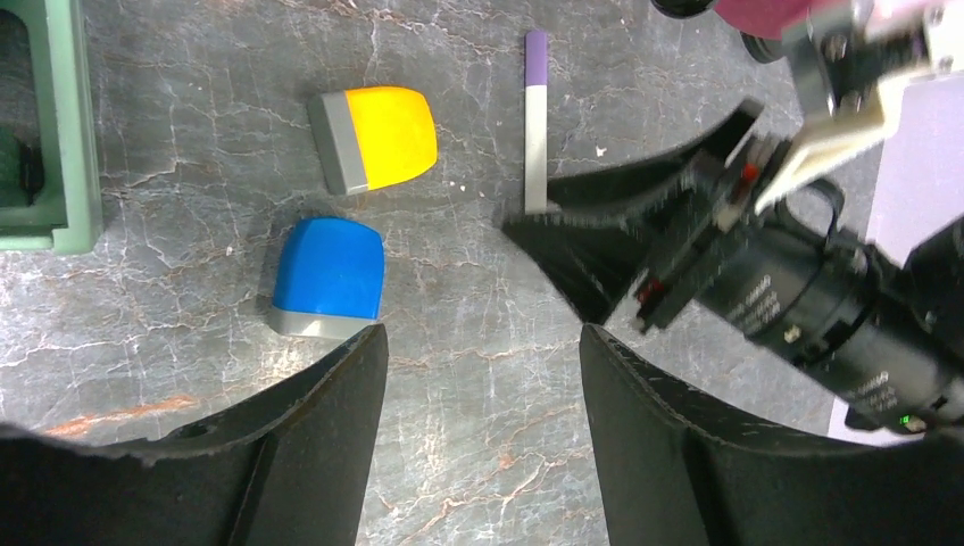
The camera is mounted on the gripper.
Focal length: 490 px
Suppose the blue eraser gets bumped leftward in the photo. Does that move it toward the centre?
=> no
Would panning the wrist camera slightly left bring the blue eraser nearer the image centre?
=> yes
